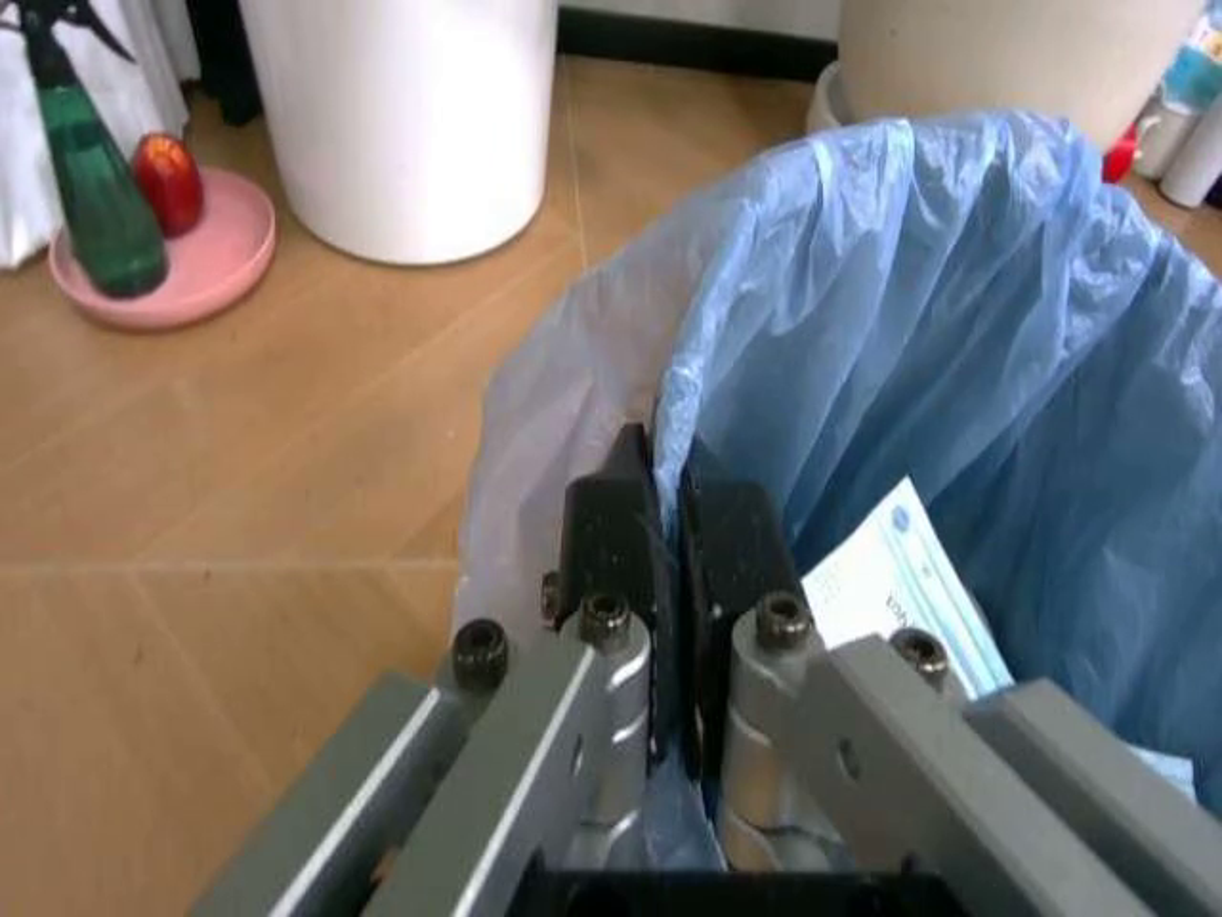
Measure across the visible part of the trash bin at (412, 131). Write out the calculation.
Physical size ≈ 31.2 cm
Edges: (270, 131), (547, 131)
Apparent size = 547 - 270 = 277 px
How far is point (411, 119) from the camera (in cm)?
62.9
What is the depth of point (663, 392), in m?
0.122
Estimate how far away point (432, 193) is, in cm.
67.9
